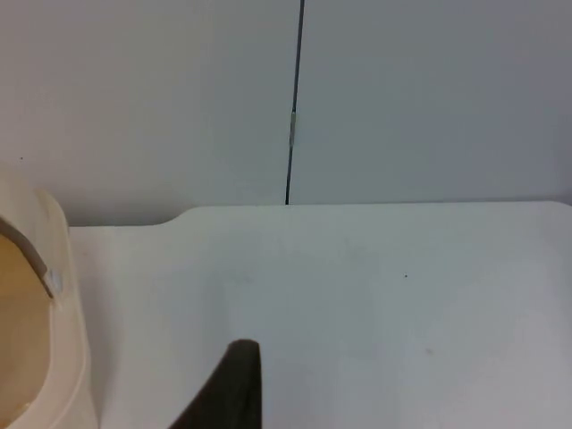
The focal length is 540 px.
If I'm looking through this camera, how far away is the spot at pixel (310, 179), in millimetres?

652

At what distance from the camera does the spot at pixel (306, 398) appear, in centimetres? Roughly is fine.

52

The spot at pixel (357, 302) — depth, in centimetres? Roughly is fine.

59

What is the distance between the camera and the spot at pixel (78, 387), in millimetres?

376

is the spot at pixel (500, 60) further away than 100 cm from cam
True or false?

false

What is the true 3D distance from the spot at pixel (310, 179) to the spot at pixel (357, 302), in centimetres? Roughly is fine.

16

